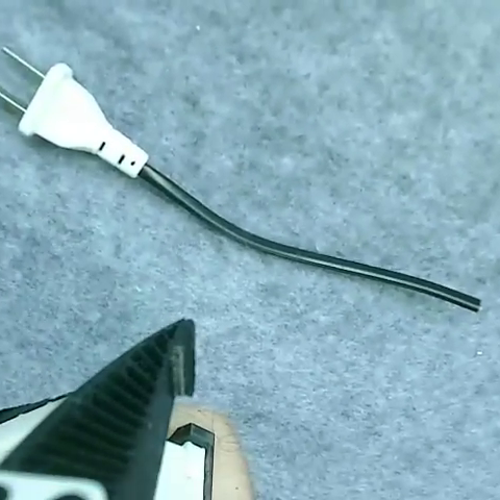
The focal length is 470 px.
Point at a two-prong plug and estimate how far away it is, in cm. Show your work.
Location: (63, 114)
Opposite edges: (57, 145), (81, 85)
Apparent span = sqrt((81 - 57)^2 + (145 - 85)^2) = 65 px
Real span ≈ 1.9 cm
Depth = focal length * real span / apparent span = 470 * 1.9 / 65 = 13.7 cm
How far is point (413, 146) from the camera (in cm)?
15.7
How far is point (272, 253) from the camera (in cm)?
17.1
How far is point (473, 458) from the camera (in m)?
0.22
